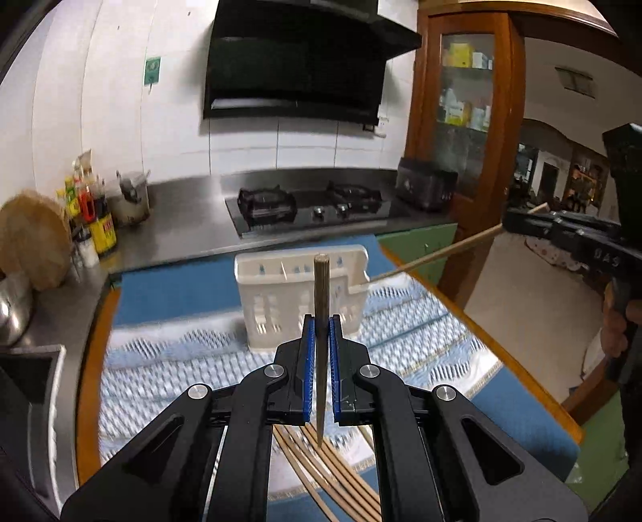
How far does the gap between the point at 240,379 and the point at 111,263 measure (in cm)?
59.9

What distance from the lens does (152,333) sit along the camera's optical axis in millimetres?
356

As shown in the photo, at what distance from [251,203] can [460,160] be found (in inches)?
45.48

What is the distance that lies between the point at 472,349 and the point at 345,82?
1210 millimetres

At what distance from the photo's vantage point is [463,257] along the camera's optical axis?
4.143 feet

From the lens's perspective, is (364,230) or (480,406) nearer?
(480,406)

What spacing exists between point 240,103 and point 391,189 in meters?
0.958

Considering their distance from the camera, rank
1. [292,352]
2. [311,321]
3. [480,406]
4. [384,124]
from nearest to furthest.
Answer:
1. [292,352]
2. [311,321]
3. [480,406]
4. [384,124]

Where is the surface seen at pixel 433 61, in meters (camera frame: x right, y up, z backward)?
(0.679, 1.222, -1.042)

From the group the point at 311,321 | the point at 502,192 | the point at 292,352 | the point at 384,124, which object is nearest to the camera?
the point at 292,352

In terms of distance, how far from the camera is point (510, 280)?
215.4 centimetres

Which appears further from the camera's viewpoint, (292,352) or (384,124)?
(384,124)

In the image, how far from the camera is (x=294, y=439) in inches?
9.85

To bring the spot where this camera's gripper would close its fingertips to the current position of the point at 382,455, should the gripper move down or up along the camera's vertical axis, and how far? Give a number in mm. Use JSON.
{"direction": "down", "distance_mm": 18}

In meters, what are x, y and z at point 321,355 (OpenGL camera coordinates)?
(-0.001, -0.048, -0.119)

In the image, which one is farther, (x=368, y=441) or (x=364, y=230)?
(x=364, y=230)

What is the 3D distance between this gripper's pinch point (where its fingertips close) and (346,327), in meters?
0.279

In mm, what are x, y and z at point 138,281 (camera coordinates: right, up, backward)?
(-428, -49, -453)

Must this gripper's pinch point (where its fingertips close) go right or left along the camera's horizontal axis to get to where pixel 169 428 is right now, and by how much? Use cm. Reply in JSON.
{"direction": "left", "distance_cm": 4.5}

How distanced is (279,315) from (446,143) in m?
1.426

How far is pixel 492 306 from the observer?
178.7 cm

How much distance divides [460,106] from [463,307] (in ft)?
4.415

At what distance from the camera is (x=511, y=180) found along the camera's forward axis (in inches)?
42.11

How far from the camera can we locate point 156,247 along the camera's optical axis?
2.135 feet

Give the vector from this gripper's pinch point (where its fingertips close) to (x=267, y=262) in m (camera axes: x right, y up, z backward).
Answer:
(-0.081, 0.031, -0.226)

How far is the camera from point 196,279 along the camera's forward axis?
496 mm

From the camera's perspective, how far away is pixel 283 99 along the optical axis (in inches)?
37.35
